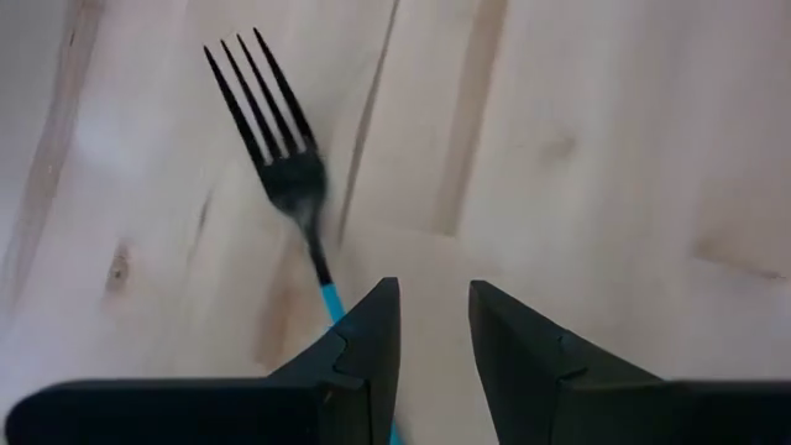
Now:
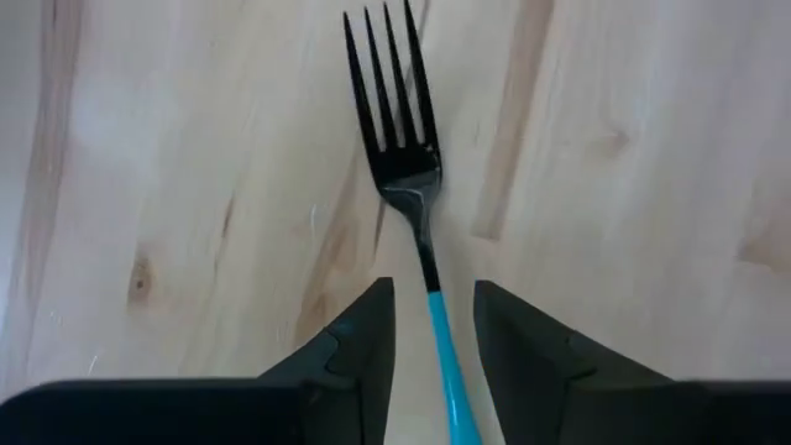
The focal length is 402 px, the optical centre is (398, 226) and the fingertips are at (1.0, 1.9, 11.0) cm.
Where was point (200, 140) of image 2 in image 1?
[185, 143]
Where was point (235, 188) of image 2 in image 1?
[212, 185]
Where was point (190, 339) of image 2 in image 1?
[160, 330]
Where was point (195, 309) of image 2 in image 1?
[167, 300]
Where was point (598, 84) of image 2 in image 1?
[547, 92]
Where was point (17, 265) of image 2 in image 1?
[8, 259]
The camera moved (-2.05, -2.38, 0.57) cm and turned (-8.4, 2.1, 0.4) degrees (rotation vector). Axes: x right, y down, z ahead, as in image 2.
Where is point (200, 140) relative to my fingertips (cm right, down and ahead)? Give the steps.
Match in image 1: (185, 143)
Lens distortion: small
Corrected for the turn = (185, 143) rotated by (8.4, -2.1, -0.4) degrees = (155, 78)
Disparity in y = 78 - 140 = -62 px
Pixels from centre = 78 - 226 = -148 px
Depth = (focal length · move down - pixels from centre · move ahead) / disparity = (402 · (-2.38) - (-148) · 0.57) / (-62) = (-956.76 - (-84.36)) / (-62) = -872.4 / (-62) = 14.1 cm
Right of the camera = (x - centre x) · depth / focal length = (200 - 398) · 14.1 / 402 = -6.9 cm
Down from the camera = (y - centre y) · depth / focal length = (140 - 226) · 14.1 / 402 = -3.0 cm
From the fingertips = (right, down, depth) - fingertips = (-6.9, -3.0, 14.1) - (1.0, 1.9, 11.0) = (-7.9, -4.9, 3.1) cm
Between the fingers? no
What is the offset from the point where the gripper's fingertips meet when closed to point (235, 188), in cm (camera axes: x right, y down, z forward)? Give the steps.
Match in image 1: (212, 185)
Lens distortion: small
Corrected for the turn = (212, 185) rotated by (8.4, -2.1, -0.4) degrees = (188, 124)
Disparity in y = 124 - 188 = -64 px
Pixels from centre = 124 - 226 = -102 px
Depth = (focal length · move down - pixels from centre · move ahead) / disparity = (402 · (-2.38) - (-102) · 0.57) / (-64) = (-956.76 - (-58.14)) / (-64) = -898.62 / (-64) = 14.0 cm
Right of the camera = (x - centre x) · depth / focal length = (235 - 398) · 14.0 / 402 = -5.7 cm
Down from the camera = (y - centre y) · depth / focal length = (188 - 226) · 14.0 / 402 = -1.3 cm
From the fingertips = (right, down, depth) - fingertips = (-5.7, -1.3, 14.0) - (1.0, 1.9, 11.0) = (-6.7, -3.2, 3.0) cm
Between the fingers? no
